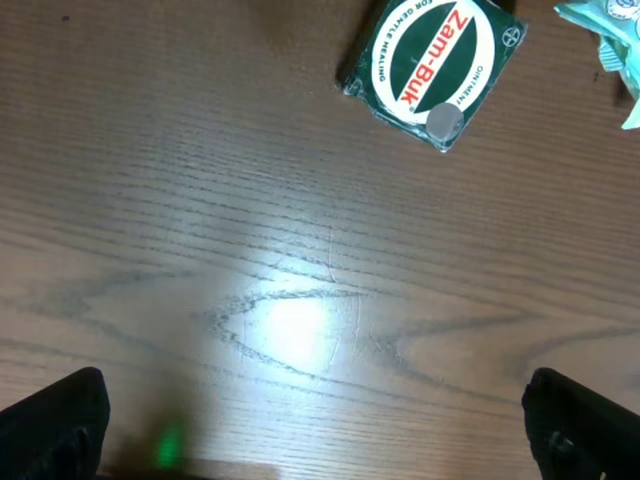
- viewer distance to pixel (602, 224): 25.9cm.
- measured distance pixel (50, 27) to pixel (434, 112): 18.5cm.
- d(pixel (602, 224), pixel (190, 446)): 32.1cm.
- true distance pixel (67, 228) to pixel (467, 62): 22.8cm.
